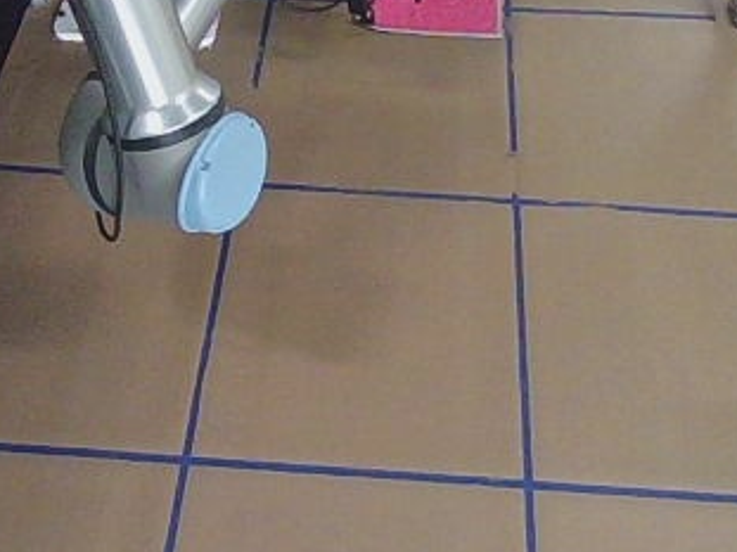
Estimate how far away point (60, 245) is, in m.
1.194
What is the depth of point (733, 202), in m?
1.239
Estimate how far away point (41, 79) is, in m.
1.368
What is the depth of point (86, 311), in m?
1.136
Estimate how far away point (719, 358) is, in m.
1.101
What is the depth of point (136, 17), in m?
0.742
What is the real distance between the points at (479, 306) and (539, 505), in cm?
26.2
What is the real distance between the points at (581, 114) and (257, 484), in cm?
73.1
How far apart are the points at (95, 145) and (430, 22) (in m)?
0.752
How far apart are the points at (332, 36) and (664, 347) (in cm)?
70.6
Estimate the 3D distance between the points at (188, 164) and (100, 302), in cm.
42.9
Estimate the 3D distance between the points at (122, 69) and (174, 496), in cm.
51.0
